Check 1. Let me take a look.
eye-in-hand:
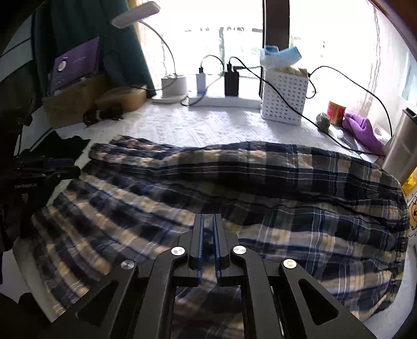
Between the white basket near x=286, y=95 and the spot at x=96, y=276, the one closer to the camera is the spot at x=96, y=276.
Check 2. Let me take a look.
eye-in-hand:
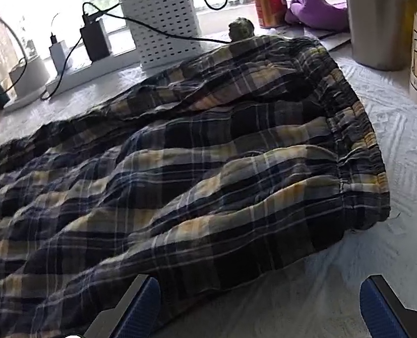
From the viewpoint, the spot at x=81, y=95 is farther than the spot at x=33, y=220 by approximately 237 millimeters.
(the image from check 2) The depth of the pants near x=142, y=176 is 193 millimeters.
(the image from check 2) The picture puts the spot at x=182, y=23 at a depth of 405 millimeters.
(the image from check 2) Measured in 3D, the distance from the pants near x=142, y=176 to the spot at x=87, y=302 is 84 millimeters.
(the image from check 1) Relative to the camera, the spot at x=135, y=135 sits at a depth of 309 millimeters.
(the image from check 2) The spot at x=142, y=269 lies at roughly 135 millimeters from the camera.
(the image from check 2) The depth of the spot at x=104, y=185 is 220 millimeters.
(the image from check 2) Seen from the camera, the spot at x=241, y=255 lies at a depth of 130 millimeters.
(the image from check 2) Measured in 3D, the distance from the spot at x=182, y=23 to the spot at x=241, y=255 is 371 millimeters.
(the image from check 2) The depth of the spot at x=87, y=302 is 139 millimeters.
